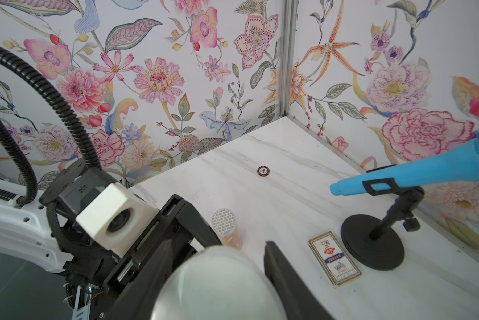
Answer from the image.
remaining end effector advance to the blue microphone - 16 centimetres.
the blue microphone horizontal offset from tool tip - Right 29 centimetres.
